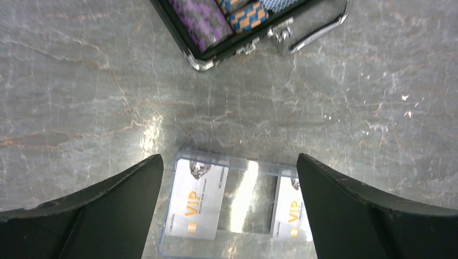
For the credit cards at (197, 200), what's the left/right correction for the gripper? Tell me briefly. Roughly 3.5 cm left for the credit cards at (197, 200).
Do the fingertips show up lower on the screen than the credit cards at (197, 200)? No.
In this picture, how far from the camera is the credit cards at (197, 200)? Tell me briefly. Maybe 24.7 cm.
